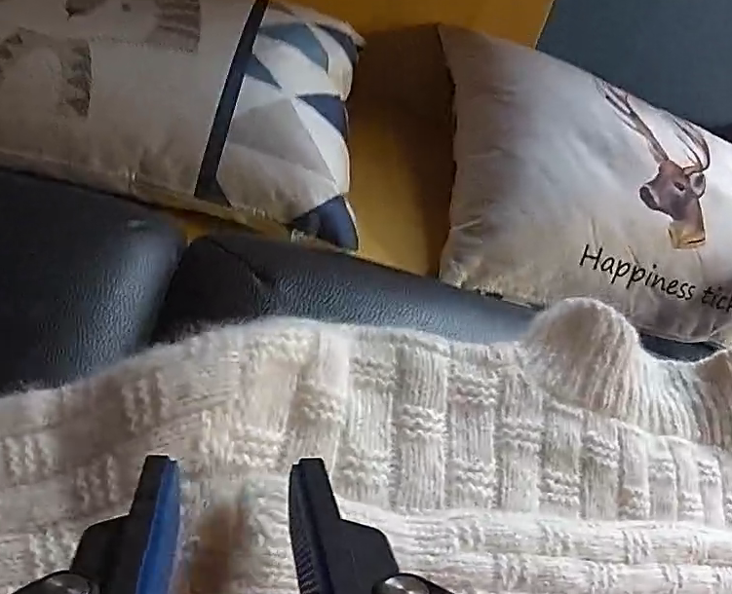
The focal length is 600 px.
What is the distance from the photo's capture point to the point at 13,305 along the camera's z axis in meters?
0.198

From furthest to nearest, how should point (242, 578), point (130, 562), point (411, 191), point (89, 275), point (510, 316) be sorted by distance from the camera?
point (411, 191) > point (510, 316) > point (89, 275) > point (242, 578) > point (130, 562)

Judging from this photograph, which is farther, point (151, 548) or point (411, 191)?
point (411, 191)

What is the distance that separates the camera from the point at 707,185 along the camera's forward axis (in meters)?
0.611

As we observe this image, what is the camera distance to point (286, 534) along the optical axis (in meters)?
0.155

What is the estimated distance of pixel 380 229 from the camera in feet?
1.808

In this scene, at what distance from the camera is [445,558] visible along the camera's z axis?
0.179 metres

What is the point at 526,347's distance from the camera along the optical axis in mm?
241

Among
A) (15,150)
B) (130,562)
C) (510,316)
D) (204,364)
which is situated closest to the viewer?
(130,562)

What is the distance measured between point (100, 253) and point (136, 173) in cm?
23.4

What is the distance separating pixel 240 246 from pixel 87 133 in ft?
0.816

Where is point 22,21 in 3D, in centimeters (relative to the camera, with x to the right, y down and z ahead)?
(-28.9, -25.1, 42.7)

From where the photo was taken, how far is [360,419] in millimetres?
197

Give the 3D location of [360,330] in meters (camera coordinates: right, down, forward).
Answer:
(-0.002, 0.012, 0.221)

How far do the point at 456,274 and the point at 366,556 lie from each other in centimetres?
46.1

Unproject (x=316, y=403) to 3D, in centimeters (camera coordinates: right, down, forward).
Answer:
(-1.5, 3.4, 18.9)

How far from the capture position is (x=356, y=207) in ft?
1.831

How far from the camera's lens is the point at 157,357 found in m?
0.166

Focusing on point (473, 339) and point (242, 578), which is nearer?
point (242, 578)

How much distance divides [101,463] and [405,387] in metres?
0.107

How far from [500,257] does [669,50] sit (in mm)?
433

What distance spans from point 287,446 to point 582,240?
45.3 cm

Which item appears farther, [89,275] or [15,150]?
[15,150]
